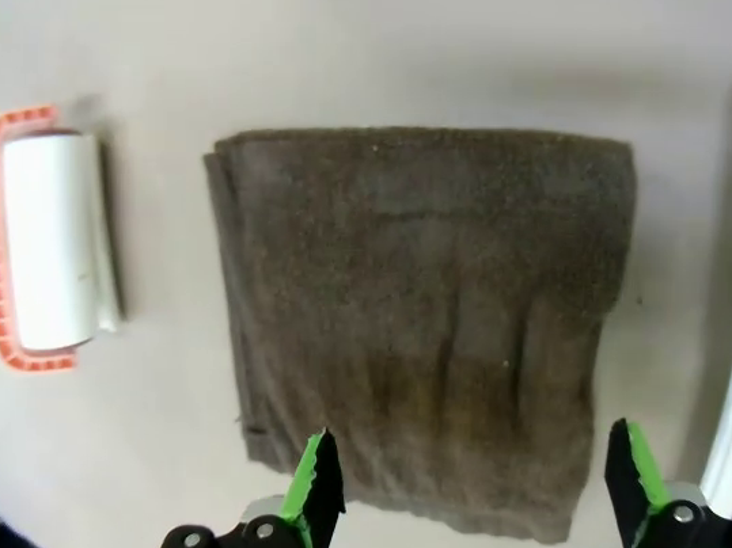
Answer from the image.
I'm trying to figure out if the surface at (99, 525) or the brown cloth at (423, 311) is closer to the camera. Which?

Closer: the brown cloth at (423, 311)

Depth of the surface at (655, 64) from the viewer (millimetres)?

It's 136 millimetres away.

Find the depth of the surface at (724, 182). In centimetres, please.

Roughly 13.5 centimetres.

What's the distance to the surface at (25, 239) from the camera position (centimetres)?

19.5 centimetres, roughly.

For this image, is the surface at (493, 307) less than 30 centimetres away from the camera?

Yes.

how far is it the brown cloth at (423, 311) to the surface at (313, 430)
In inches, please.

It comes to 3.1 inches.

